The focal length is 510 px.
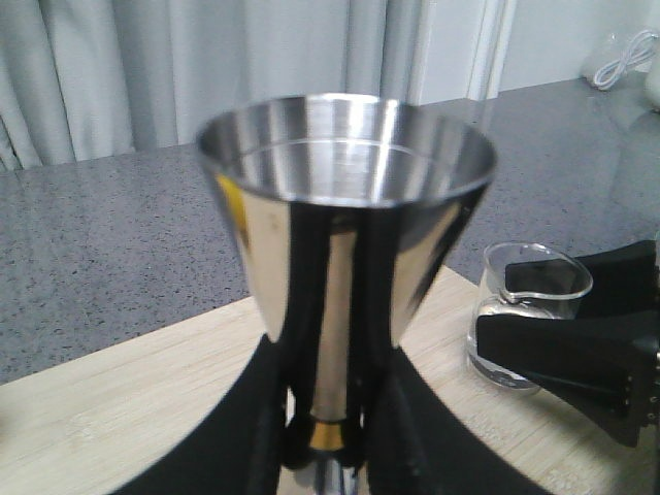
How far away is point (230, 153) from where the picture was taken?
0.310ft

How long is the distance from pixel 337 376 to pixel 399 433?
0.048 ft

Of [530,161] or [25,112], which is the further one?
[530,161]

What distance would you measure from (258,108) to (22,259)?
345 millimetres

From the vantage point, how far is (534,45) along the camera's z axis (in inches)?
35.13

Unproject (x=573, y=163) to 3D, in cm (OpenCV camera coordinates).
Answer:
(29.1, -7.6, 61.4)

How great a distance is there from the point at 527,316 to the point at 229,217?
197 millimetres

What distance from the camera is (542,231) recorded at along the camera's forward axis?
0.457m

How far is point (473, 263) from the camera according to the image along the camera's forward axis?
1.324ft

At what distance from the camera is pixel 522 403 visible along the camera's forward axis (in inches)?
10.10

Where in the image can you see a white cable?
(624, 62)

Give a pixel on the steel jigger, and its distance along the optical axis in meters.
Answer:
(347, 205), 0.061 meters

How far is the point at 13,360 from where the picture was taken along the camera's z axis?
0.284 metres

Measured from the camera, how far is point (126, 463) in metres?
0.214

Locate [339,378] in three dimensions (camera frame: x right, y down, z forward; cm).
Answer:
(0.2, 2.5, 8.4)

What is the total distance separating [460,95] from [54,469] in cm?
78.4

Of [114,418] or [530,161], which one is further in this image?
[530,161]

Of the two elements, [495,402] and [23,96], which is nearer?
[495,402]

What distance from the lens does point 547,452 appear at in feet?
0.762
